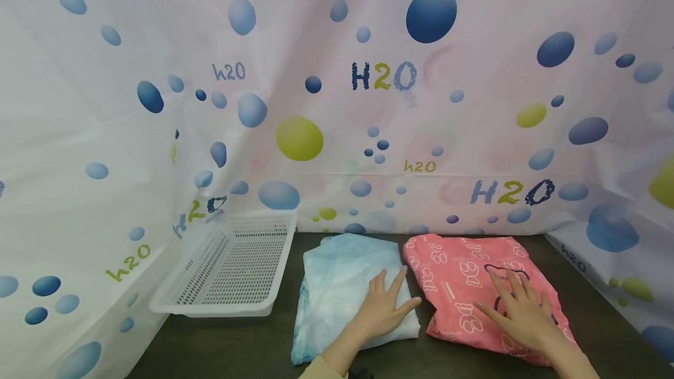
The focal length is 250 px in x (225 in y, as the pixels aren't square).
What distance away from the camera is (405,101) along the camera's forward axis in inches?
21.40

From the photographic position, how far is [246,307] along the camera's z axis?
485mm

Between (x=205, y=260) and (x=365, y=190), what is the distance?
48.9 centimetres

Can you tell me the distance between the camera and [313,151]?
64.4 centimetres

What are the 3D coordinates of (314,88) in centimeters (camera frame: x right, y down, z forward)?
(-5.2, -24.9, 55.2)

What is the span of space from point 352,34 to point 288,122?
0.247 m

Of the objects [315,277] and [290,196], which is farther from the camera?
[290,196]

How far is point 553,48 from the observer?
45.2 cm

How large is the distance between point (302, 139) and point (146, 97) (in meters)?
0.317

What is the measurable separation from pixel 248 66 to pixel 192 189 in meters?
0.354

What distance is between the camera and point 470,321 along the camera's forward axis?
0.483m

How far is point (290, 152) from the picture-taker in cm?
65.4

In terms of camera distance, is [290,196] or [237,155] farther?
[290,196]

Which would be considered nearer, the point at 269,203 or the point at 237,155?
the point at 237,155

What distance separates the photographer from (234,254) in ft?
2.423

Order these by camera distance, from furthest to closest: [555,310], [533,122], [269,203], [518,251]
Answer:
[269,203] → [518,251] → [533,122] → [555,310]

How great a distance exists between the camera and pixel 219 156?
613 millimetres

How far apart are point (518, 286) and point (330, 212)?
1.580 feet

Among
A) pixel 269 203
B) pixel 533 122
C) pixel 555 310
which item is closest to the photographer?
pixel 555 310

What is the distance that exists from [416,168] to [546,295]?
37.5 centimetres

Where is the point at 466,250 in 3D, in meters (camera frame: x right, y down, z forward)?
(0.325, 0.171, 0.627)

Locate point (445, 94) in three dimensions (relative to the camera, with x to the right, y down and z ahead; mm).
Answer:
(229, -223, 525)

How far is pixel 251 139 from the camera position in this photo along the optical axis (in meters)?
0.650
